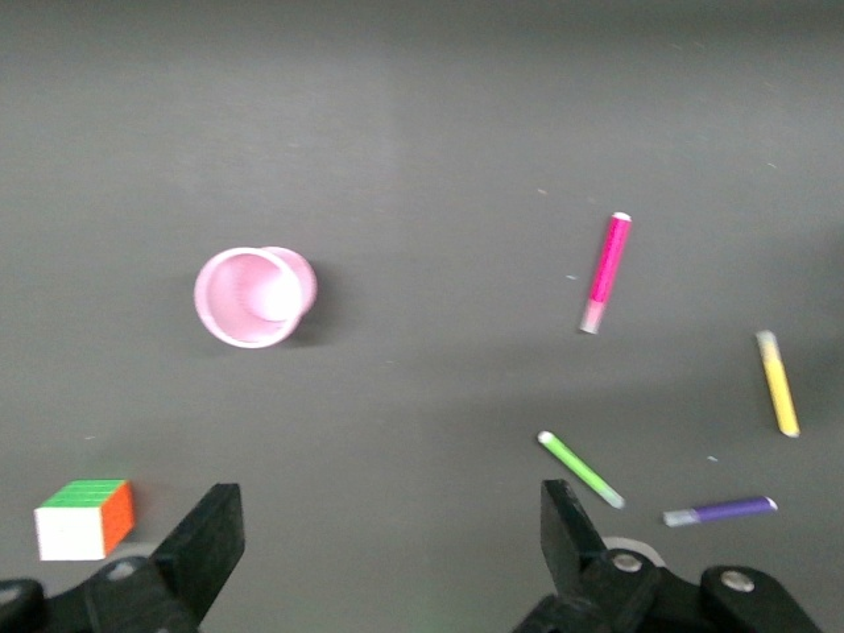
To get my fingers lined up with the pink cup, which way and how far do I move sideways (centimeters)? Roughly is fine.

Probably 17 cm left.

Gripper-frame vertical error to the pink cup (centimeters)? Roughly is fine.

The pink cup is 6 cm up.

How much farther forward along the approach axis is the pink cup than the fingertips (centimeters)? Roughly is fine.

Approx. 38 cm.

